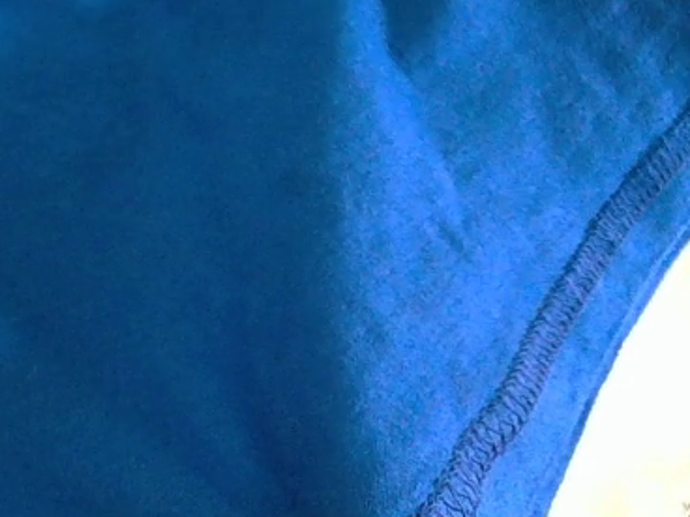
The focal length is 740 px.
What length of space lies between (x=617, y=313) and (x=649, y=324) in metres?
0.018

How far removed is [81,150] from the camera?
0.509 ft

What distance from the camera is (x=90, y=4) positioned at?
0.166 m

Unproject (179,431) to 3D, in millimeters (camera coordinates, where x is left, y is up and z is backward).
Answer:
(31, -32, -135)

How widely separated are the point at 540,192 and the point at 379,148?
0.124 feet

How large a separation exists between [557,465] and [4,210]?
0.124m

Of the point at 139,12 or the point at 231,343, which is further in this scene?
the point at 139,12

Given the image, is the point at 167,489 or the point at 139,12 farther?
the point at 139,12

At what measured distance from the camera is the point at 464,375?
0.140m

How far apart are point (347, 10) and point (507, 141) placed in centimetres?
4.3

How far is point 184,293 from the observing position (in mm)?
142

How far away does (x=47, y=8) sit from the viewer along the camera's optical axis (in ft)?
0.538

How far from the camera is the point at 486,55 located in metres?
0.165

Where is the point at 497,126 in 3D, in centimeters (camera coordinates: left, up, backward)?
(-3.3, 2.8, -16.1)

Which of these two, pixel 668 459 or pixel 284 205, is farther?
pixel 668 459

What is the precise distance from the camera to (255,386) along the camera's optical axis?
5.31 inches

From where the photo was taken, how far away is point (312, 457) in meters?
0.128

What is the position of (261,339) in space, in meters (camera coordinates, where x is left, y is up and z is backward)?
(0.015, -0.015, -0.137)

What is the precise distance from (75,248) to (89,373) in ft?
0.084

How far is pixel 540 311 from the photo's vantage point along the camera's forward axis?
153 mm

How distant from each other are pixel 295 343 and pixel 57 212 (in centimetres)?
5.7
